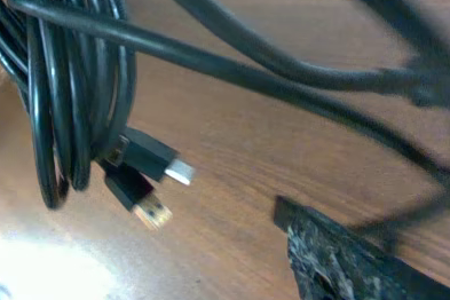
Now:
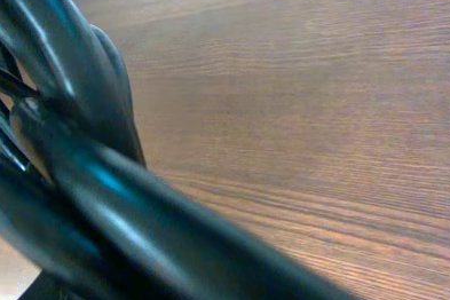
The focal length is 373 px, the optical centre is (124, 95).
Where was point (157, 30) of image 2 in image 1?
[291, 16]
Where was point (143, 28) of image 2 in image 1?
[275, 10]
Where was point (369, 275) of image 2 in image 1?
out of view
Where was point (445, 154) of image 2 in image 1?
out of view
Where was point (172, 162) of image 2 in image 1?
[277, 156]
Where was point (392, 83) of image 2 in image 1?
out of view
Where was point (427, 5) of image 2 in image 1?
out of view
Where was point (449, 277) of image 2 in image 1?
out of view
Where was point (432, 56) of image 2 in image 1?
out of view
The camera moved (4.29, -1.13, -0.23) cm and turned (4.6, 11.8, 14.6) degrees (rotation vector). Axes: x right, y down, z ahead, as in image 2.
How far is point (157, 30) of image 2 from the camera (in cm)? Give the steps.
Match in image 1: (291, 16)
Lens distortion: small
With the camera's turn undone = (291, 16) rotated by (-4.6, -11.8, -14.6) degrees = (185, 23)
Shift in x = 185 − 157 = 28 px
Pixels from centre = 185 − 124 = 61 px
Depth = (focal length × move right − pixels from centre × move ahead) / shift = (373 × 4.29 − 61 × (-0.23)) / 28 = (1600.17 − (-14.03)) / 28 = 1614.2 / 28 = 57.6 cm
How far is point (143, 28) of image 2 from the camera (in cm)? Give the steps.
Match in image 1: (275, 10)
Lens distortion: small
With the camera's turn undone = (275, 10) rotated by (-4.6, -11.8, -14.6) degrees = (170, 21)
Shift in x = 170 − 143 = 27 px
Pixels from centre = 170 − 124 = 46 px
Depth = (focal length × move right − pixels from centre × move ahead) / shift = (373 × 4.29 − 46 × (-0.23)) / 27 = (1600.17 − (-10.58)) / 27 = 1610.75 / 27 = 59.7 cm
